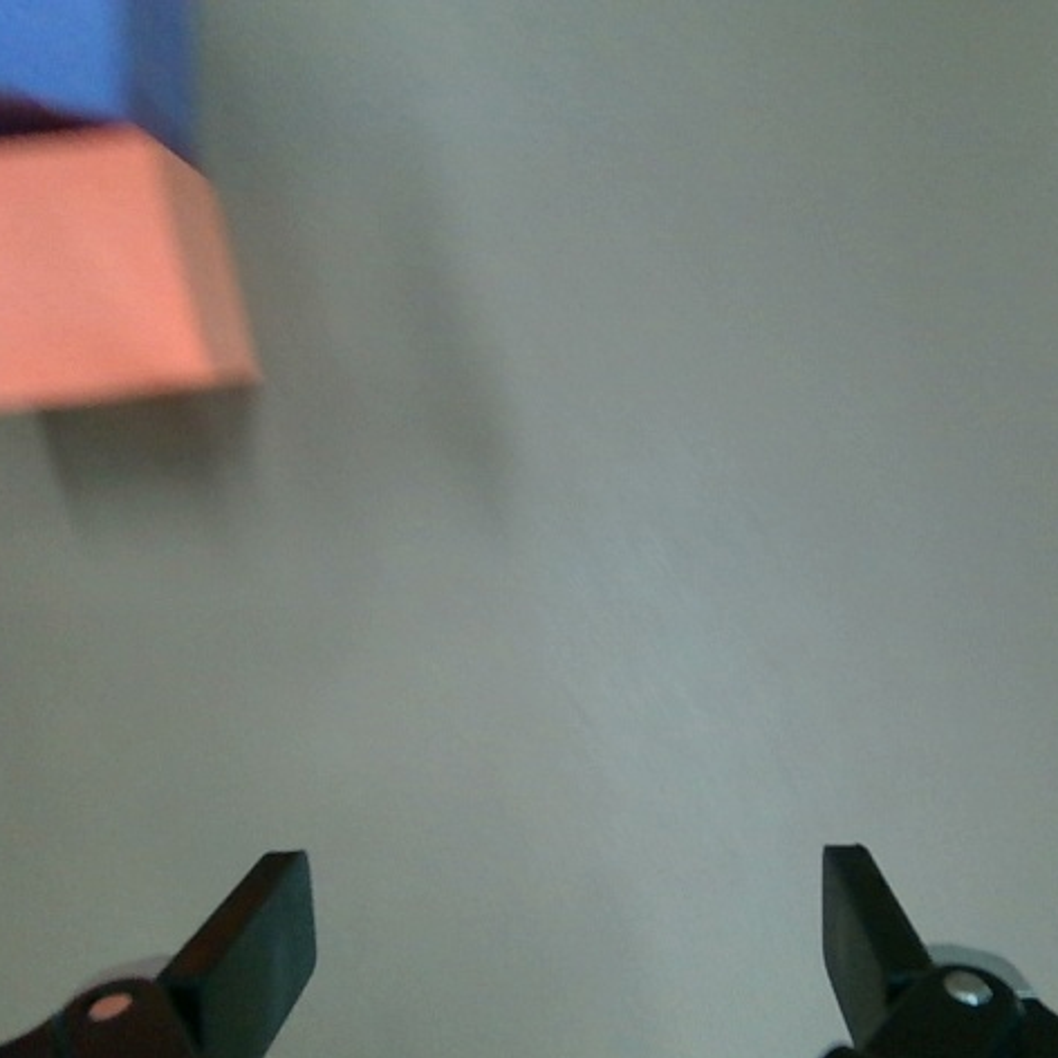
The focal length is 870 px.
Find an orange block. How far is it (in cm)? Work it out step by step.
Location: (75, 245)
Edges: (59, 133), (96, 402)
Apparent span = √((96 - 59)² + (402 - 133)²) = 272 px
Physical span ≈ 6.8 cm
Depth = focal length × physical span / apparent span = 870 × 6.8 / 272 = 21.8 cm
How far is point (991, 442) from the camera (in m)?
0.344
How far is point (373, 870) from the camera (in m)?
0.333
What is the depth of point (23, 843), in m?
0.306
